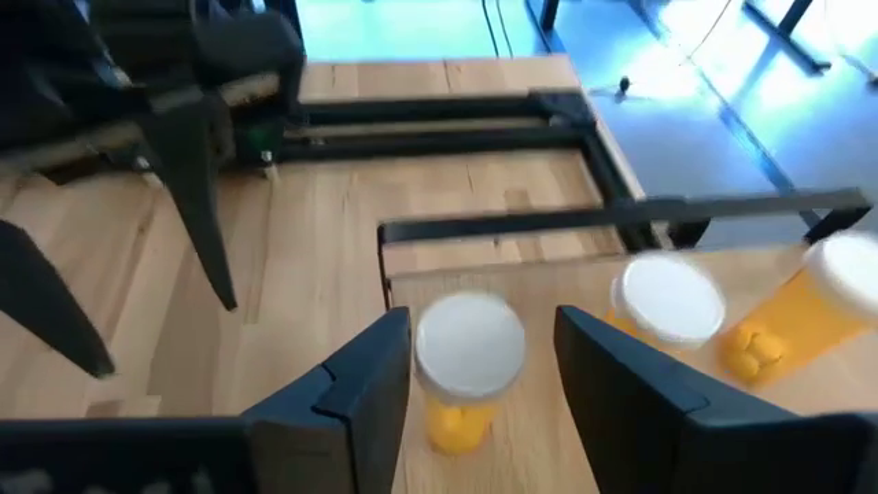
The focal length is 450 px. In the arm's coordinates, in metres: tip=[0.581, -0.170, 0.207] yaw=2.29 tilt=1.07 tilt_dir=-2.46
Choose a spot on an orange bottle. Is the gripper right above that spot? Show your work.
Orange bottle: pixel (467, 371)
Spot straight below the gripper: (491, 323)
Error right in the image: about -0.007 m
Error up in the image: about -0.014 m
Image right, in the arm's axes = (cos(yaw), sin(yaw)) = (cos(2.29), sin(2.29)) = (-0.659, 0.752)
Image up, in the arm's axes = (-sin(yaw), cos(yaw)) = (-0.752, -0.659)
Move = error right * image right + error up * image up = -0.007 * (-0.659, 0.752) + (-0.014) * (-0.752, -0.659) = (0.015, 0.004) m
Target = tip + move = (0.581, -0.170) + (0.015, 0.004) = (0.596, -0.166) m
Length of the move = sqrt(0.015^2 + 0.004^2) = 0.016 m
Lined up (within 0.02 m)? 0.016 < 0.02, so yes
